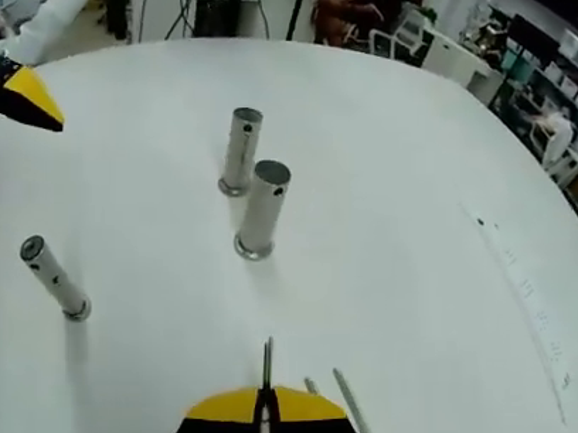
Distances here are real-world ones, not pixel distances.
point-to-point distance pixel (19, 96)–pixel (12, 343) = 143 mm
direct distance pixel (261, 345)–pixel (122, 171) = 173 mm
lens-to-pixel (296, 303) distance = 181 mm
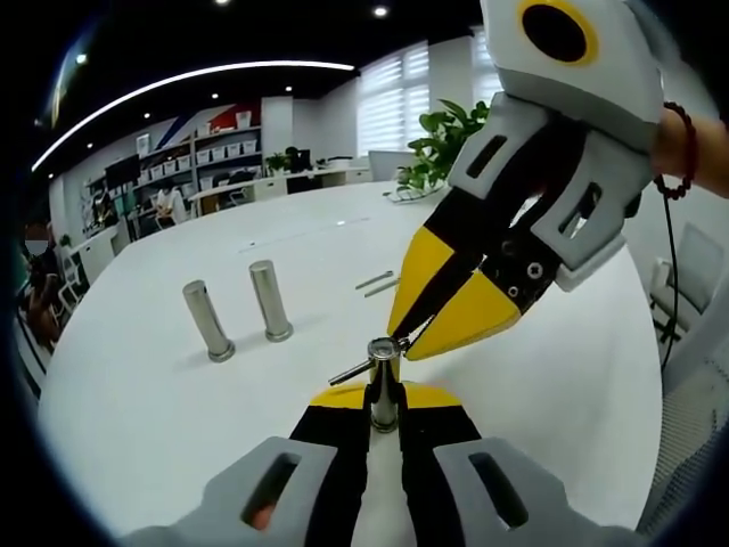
point-to-point distance the held metal pin seen at (385, 381)–pixel (530, 269) = 75 mm
direct distance pixel (386, 109)–pixel (251, 136) = 2886 mm
lens-to-held metal pin seen at (385, 381) distance = 100 mm
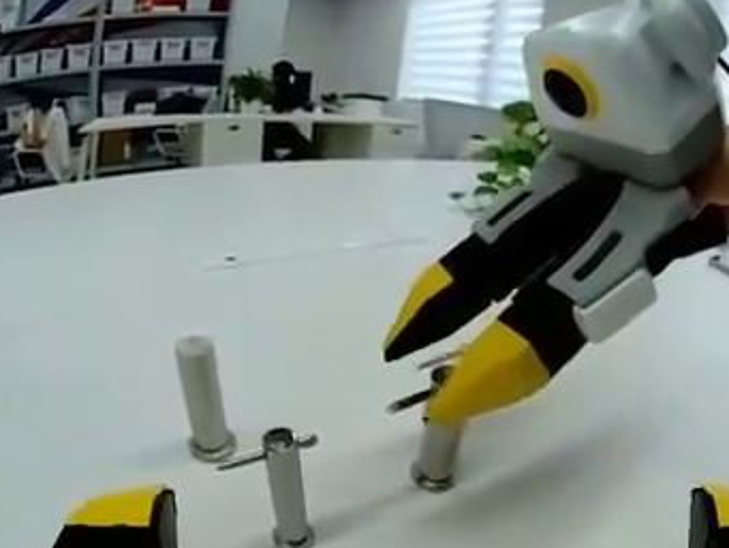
point-to-point distance the metal pins seen at (287, 489)–pixel (293, 405) = 110 mm
direct distance pixel (512, 16)–pixel (80, 86) = 4341 mm
lens-to-metal pins seen at (287, 489) distance = 157 mm
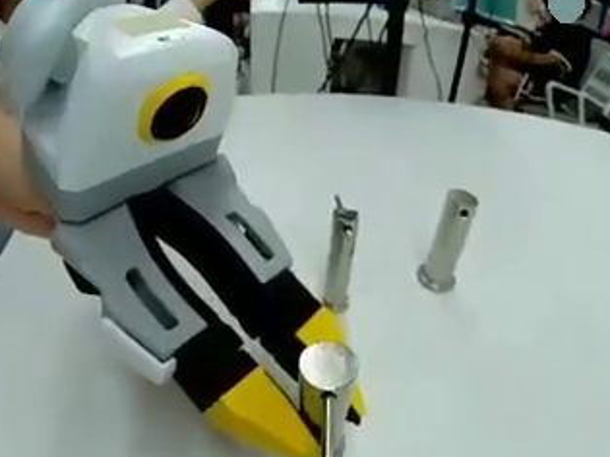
point-to-point distance pixel (61, 291)–pixel (452, 270) = 253 mm
direct distance pixel (475, 277)–pixel (572, 146) = 442 mm
lens-to-pixel (475, 277) distance = 265 mm
